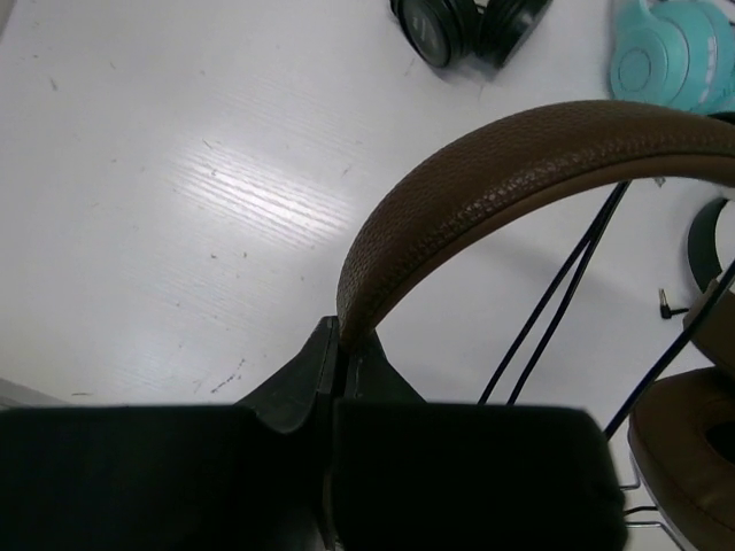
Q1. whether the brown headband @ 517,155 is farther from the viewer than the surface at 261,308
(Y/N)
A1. N.

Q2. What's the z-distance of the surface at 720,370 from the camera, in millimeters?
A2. It's roughly 171 millimeters from the lens.

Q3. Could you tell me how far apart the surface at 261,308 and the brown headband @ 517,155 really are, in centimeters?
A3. Around 31.2 centimeters.

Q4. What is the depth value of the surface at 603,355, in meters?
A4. It's 0.411 meters away.

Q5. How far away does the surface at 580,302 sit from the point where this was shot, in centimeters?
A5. Looks like 40.6 centimeters.

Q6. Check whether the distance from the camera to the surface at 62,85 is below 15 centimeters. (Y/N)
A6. N.

